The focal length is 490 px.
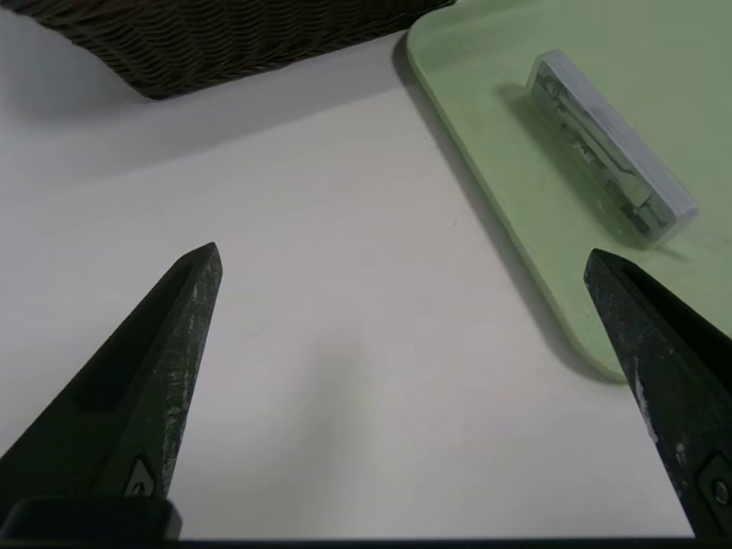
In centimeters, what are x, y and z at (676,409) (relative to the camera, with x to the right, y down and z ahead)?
(5.5, 2.4, 8.7)

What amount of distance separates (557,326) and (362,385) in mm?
103

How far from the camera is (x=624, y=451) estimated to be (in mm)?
222

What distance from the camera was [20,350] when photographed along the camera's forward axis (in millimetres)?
249

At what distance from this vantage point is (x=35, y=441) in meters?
0.067

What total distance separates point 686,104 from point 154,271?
33.4 cm

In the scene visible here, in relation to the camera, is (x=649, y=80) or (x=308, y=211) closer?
(x=308, y=211)

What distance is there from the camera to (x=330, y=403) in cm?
23.4

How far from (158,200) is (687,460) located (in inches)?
11.02

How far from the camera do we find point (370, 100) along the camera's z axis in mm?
317

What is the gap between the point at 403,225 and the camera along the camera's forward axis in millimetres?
276

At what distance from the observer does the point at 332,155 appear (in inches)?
11.74

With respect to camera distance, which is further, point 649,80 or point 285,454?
point 649,80

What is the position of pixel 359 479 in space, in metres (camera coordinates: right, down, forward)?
(-0.003, 0.092, 0.220)

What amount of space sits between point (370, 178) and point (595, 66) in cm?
17.0

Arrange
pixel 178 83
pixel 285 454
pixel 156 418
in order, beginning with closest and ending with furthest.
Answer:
pixel 156 418 → pixel 285 454 → pixel 178 83

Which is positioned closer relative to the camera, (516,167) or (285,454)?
(285,454)

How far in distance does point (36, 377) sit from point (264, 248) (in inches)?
5.14

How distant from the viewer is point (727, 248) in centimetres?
26.1

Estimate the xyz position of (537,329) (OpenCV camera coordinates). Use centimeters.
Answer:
(8.6, 2.8, 24.8)

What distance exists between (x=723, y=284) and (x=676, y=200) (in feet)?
0.186

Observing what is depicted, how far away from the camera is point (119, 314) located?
0.257m

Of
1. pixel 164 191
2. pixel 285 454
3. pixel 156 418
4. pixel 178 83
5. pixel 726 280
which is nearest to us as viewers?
pixel 156 418
